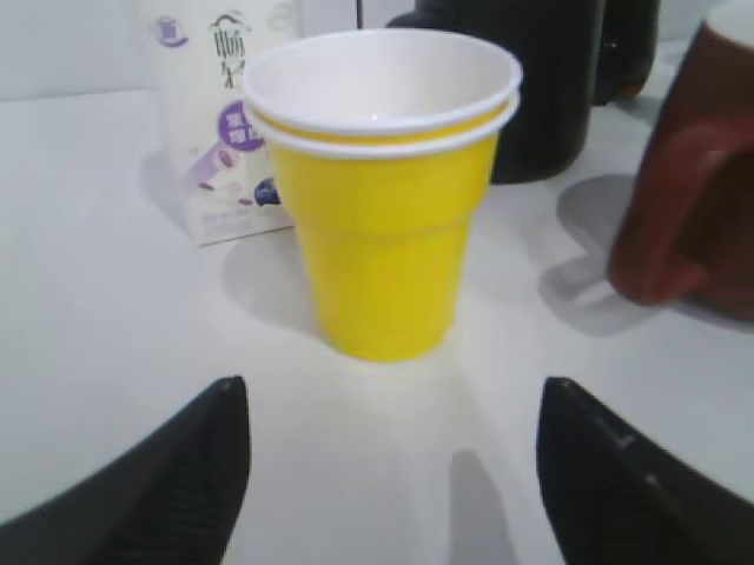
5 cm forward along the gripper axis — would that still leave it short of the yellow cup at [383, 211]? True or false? False.
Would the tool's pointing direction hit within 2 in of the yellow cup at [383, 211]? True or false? True.
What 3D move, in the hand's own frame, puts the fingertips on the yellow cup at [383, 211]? Left: 0.1 cm, up: 3.8 cm and forward: 3.5 cm.
